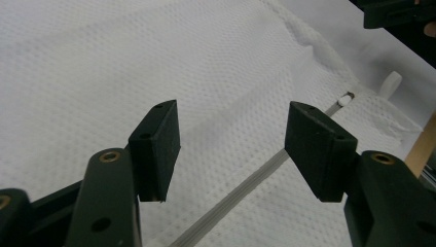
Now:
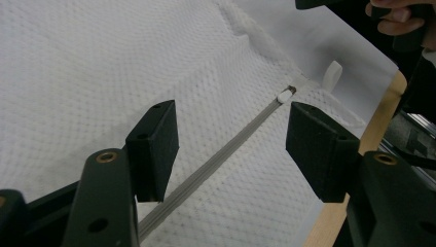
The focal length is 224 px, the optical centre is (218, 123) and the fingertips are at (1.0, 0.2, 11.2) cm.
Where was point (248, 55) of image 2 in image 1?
[311, 63]
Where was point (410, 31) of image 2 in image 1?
out of view
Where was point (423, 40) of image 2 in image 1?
out of view
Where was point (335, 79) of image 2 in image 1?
[393, 88]
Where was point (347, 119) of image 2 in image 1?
[403, 124]
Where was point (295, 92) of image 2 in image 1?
[354, 98]
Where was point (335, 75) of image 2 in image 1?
[394, 84]
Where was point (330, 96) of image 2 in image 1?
[387, 102]
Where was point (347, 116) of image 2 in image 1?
[403, 122]
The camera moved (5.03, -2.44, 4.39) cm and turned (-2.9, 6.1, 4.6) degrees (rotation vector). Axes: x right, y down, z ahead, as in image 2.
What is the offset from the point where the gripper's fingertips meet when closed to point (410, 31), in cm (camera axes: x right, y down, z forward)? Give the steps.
Same point in image 1: out of view, so can't triangulate
Depth by eye ~ 22.8 cm
Right of the camera ~ 19.8 cm
Down from the camera ~ -9.5 cm
Offset = (right, down, depth) - fingertips = (19.8, -9.5, 22.8) - (1.0, 0.2, 11.2) = (18.8, -9.7, 11.6) cm
Between the fingers? no
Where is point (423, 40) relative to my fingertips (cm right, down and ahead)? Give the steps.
Same point in image 1: out of view, so can't triangulate
Depth by eye ~ 23.4 cm
Right of the camera ~ 21.6 cm
Down from the camera ~ -8.8 cm
Offset = (right, down, depth) - fingertips = (21.6, -8.8, 23.4) - (1.0, 0.2, 11.2) = (20.6, -9.0, 12.2) cm
Between the fingers? no
